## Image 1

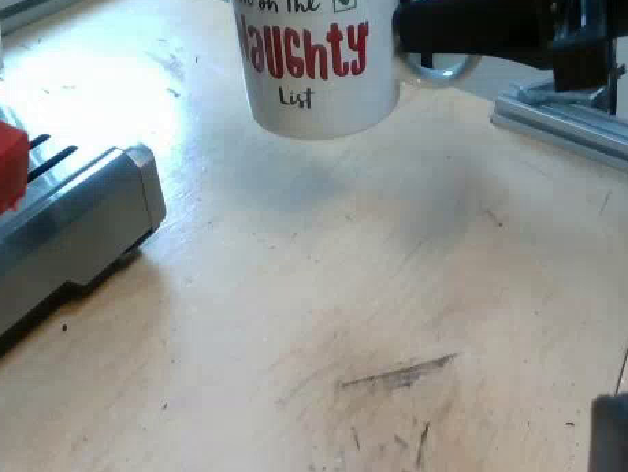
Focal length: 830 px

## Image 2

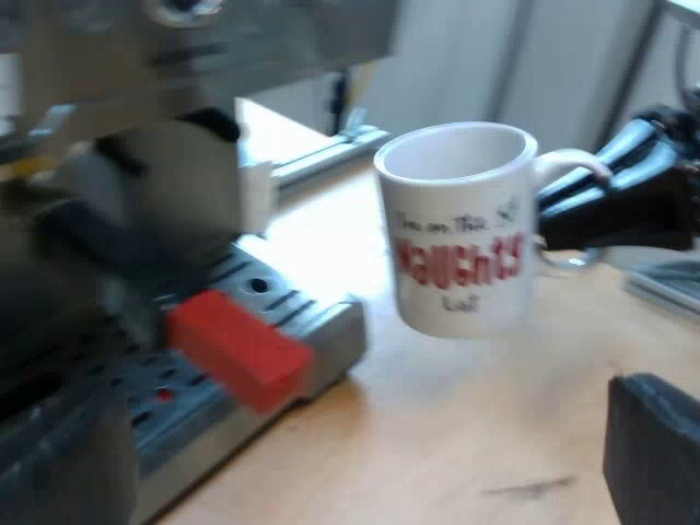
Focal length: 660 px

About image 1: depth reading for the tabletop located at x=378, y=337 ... 0.413 meters
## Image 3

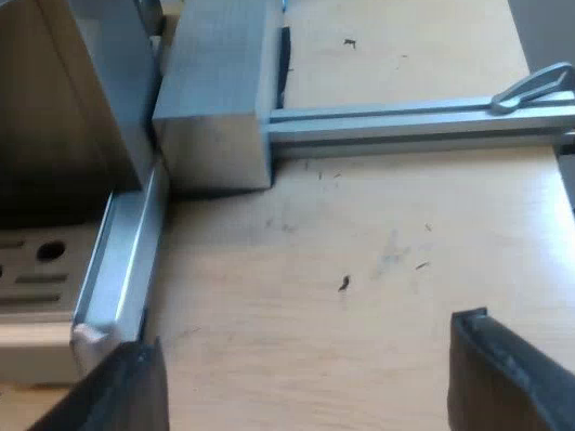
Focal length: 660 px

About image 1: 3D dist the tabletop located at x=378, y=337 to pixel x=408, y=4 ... 0.158 meters
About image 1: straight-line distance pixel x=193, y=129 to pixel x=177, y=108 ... 0.025 meters
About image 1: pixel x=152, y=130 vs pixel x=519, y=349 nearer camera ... pixel x=519, y=349
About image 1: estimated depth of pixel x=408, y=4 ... 0.385 meters
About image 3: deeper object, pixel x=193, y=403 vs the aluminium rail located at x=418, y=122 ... the aluminium rail located at x=418, y=122
